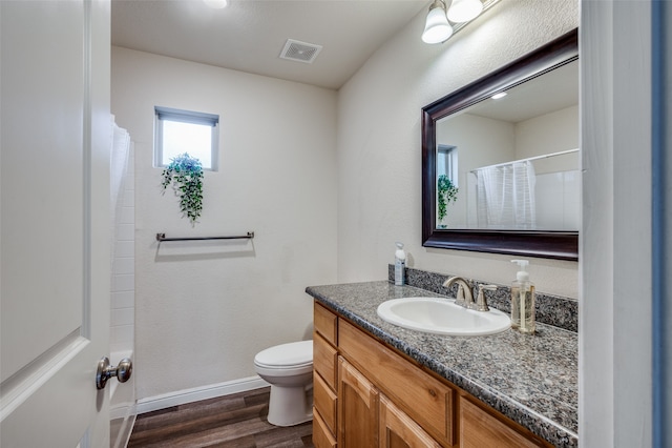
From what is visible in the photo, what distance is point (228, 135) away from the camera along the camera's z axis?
237cm

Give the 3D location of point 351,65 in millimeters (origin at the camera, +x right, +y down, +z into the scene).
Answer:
(114, -1186, 2340)

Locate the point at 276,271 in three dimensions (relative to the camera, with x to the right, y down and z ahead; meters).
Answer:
(-0.48, 0.39, 2.52)

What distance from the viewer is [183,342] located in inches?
88.4

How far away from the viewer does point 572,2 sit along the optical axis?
1029 millimetres

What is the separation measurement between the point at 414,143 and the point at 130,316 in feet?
6.98

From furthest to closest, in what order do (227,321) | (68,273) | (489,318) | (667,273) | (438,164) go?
(227,321)
(438,164)
(489,318)
(68,273)
(667,273)

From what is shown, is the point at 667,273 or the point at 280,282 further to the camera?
the point at 280,282

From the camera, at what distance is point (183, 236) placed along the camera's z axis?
224 cm

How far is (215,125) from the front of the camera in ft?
7.95

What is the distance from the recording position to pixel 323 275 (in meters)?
2.68

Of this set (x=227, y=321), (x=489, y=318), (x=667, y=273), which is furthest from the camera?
(x=227, y=321)

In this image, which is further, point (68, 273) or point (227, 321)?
point (227, 321)

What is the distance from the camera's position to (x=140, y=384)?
2141 mm

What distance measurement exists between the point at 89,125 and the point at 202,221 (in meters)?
1.74

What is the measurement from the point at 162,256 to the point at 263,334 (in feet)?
3.14

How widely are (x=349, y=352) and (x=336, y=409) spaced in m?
0.32

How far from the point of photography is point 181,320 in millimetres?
2238

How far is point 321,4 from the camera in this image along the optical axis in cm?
169

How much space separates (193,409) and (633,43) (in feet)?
8.79

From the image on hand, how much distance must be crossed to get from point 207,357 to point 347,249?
1324mm

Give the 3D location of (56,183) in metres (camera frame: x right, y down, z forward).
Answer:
(-0.45, -0.06, 0.50)

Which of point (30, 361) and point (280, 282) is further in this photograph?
point (280, 282)
